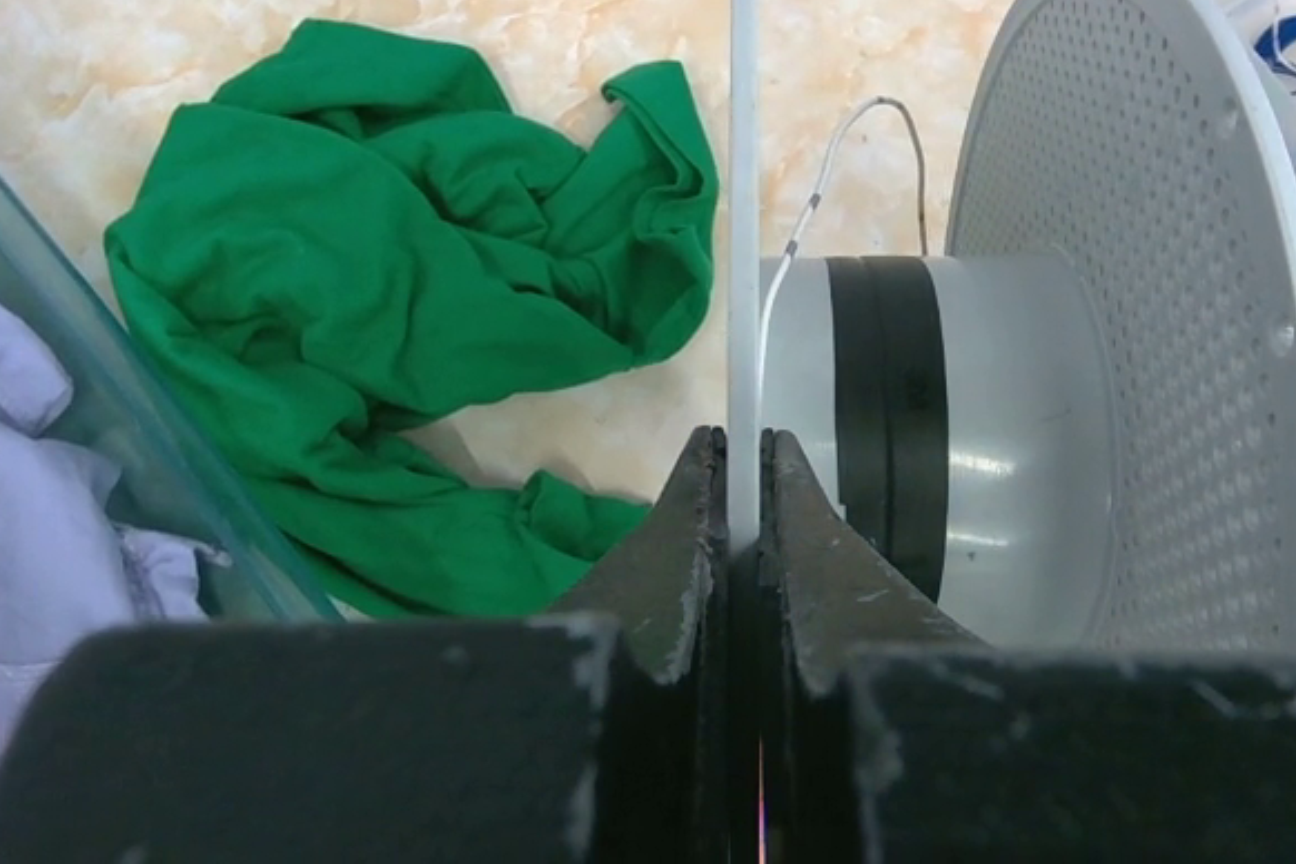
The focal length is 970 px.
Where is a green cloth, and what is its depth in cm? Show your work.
Location: (388, 263)
Opposite edges: (117, 290), (672, 356)
Size in pixels = sqrt((672 - 117)^2 + (356 - 290)^2) = 559 px
Real size: about 19.8 cm
Distance from the camera = focal length * real size / size in pixels = 970 * 19.8 / 559 = 34.4 cm
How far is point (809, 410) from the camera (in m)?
0.156
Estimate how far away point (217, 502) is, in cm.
29.8
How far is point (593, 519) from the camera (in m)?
0.387
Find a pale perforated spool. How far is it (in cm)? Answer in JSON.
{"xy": [1123, 172], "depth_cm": 14.8}
